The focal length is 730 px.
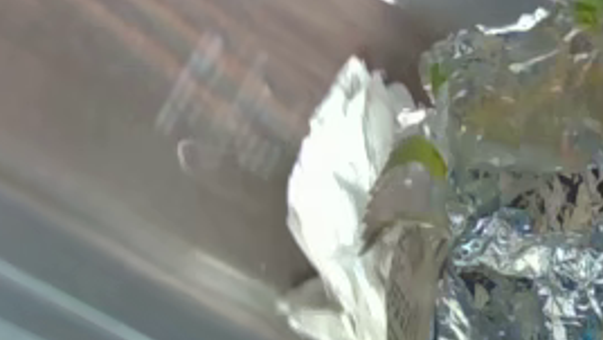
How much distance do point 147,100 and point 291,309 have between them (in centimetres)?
8.0

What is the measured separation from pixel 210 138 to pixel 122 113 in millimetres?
28

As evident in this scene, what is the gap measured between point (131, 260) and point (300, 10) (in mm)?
97

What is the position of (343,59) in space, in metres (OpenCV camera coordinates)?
(0.015, -0.035, 0.245)

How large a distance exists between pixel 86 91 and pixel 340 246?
0.098 m

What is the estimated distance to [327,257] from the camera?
21.1 centimetres

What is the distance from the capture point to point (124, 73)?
0.246 metres

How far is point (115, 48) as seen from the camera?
246 millimetres

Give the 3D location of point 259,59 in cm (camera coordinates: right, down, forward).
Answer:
(-1.2, -3.5, 24.5)

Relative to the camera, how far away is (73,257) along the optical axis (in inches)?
9.60

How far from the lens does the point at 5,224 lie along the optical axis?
245 millimetres

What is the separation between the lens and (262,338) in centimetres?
24.2

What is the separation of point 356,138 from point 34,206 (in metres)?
0.107

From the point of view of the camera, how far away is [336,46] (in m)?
0.245

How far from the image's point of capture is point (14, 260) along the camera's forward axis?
24.4 centimetres

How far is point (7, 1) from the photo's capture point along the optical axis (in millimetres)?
247

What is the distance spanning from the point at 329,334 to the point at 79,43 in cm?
11.9

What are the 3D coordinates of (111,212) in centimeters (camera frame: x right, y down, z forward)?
(-5.9, 1.4, 24.4)
